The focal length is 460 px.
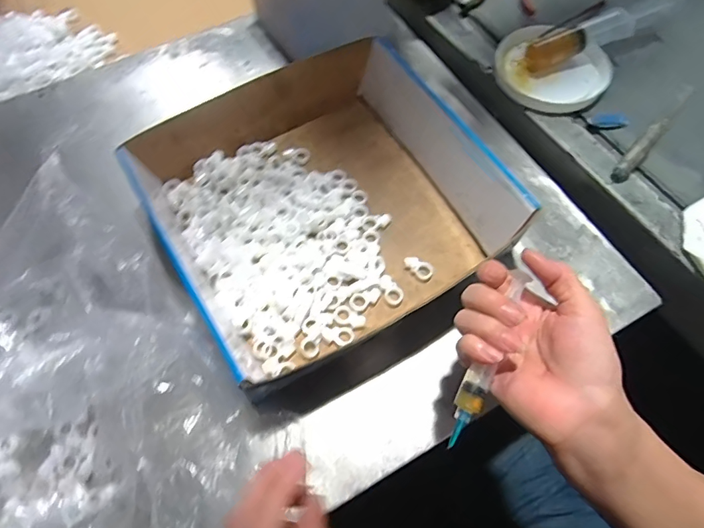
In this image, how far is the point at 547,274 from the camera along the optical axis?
12.18 inches

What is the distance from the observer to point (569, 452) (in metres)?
0.278

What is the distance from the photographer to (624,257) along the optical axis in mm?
485

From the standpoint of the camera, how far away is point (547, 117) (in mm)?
534

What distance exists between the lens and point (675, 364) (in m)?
0.501

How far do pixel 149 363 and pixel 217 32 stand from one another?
51.2 cm

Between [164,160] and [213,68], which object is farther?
[213,68]

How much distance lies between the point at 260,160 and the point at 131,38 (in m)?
0.397

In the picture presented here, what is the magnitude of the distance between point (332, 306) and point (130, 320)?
0.577ft

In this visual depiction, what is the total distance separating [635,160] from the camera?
49.4 cm

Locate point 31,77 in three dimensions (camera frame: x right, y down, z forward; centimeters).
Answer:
(-43.1, -25.0, 62.3)

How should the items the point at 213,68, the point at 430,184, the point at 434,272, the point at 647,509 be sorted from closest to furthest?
1. the point at 647,509
2. the point at 434,272
3. the point at 430,184
4. the point at 213,68

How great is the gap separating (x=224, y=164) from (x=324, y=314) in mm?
205

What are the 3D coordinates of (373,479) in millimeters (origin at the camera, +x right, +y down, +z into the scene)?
(18, 178, 384)

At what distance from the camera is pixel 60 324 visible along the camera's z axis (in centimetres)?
38.1

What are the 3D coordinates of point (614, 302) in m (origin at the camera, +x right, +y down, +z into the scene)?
(0.262, 0.038, 0.462)

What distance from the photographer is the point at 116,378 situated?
343 mm

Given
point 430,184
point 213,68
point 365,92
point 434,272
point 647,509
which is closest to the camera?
point 647,509

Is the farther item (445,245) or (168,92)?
(168,92)

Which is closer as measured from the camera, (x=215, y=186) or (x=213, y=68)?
(x=215, y=186)

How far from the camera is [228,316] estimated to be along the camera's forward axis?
1.396 feet

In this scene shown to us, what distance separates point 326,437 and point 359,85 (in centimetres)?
40.6

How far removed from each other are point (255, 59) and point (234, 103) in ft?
0.570
